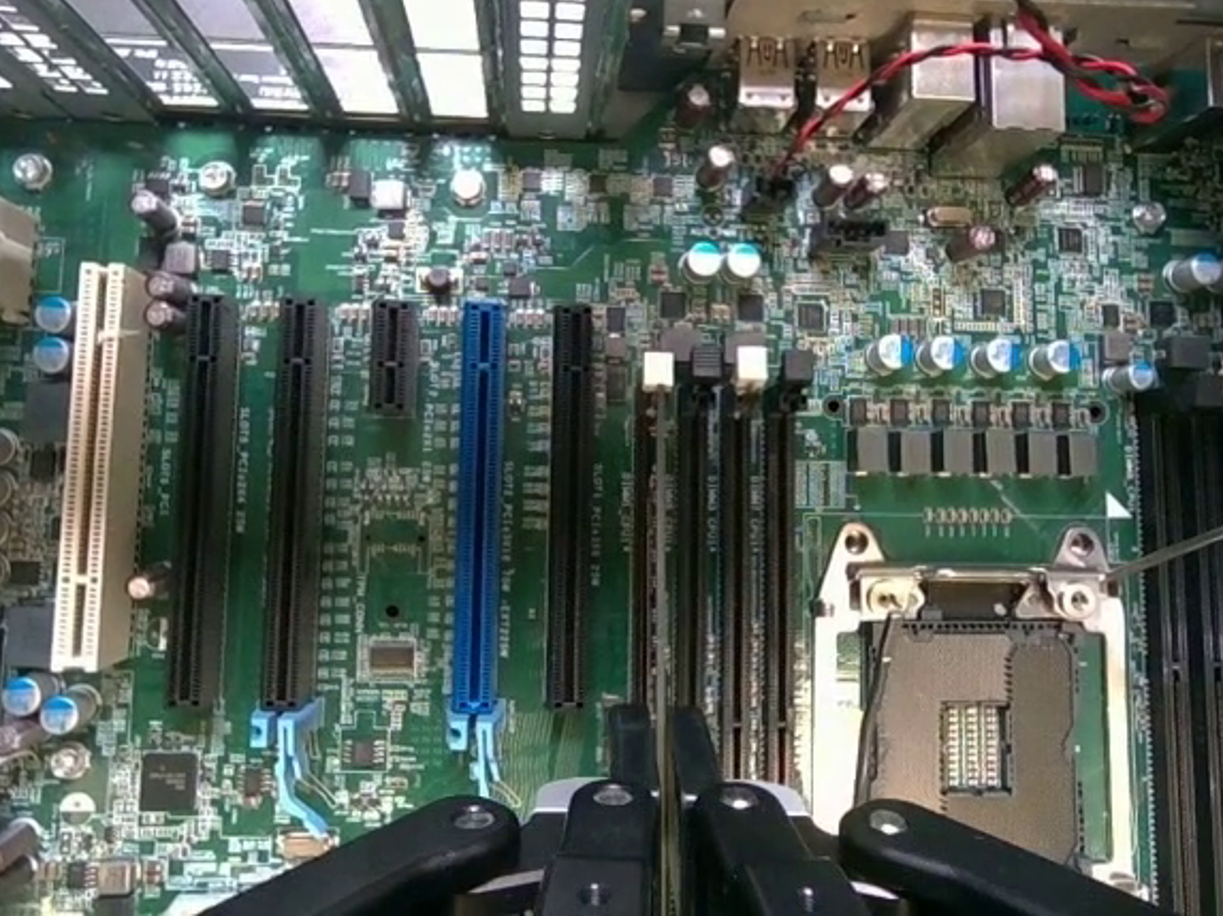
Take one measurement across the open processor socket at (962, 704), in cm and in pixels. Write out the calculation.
Real size ~ 7.8 cm
Edge pixels: (812, 703), (1128, 706)
Size in pixels = sqrt((1128 - 812)**2 + (706 - 703)**2) = 316 px
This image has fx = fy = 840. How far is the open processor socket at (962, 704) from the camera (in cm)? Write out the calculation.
Distance = focal length * real size / size in pixels = 840 * 7.8 / 316 = 20.7 cm
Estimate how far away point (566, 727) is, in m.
0.191
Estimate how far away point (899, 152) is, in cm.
20.8
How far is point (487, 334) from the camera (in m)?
0.192
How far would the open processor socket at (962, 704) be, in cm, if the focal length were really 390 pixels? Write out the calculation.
Distance = focal length * real size / size in pixels = 390 * 7.8 / 316 = 9.6 cm
